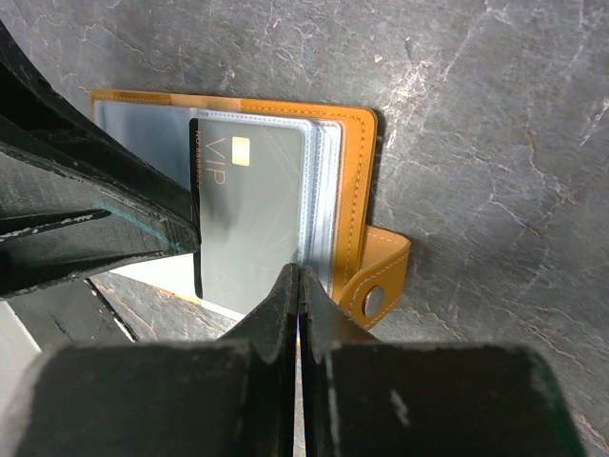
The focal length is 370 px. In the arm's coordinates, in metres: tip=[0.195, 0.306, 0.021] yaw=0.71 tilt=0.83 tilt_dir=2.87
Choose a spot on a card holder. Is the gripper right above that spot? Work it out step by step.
Card holder: at (371, 254)
Spot straight below the gripper: (310, 266)
Gap right in the image ≈ 0.028 m
Gap up in the image ≈ 0.010 m
Image right, in the arm's axes = (cos(yaw), sin(yaw)) = (cos(0.71), sin(0.71)) = (0.758, 0.652)
Image up, in the arm's axes = (-sin(yaw), cos(yaw)) = (-0.652, 0.758)
Move = gap right * image right + gap up * image up = 0.028 * (0.758, 0.652) + 0.010 * (-0.652, 0.758) = (0.015, 0.026) m
Target = tip + move = (0.195, 0.306) + (0.015, 0.026) = (0.210, 0.332) m
Distance to move = sqrt(0.015^2 + 0.026^2) = 0.030 m
Lined up (within 0.02 m)? 0.030 >= 0.02, so no
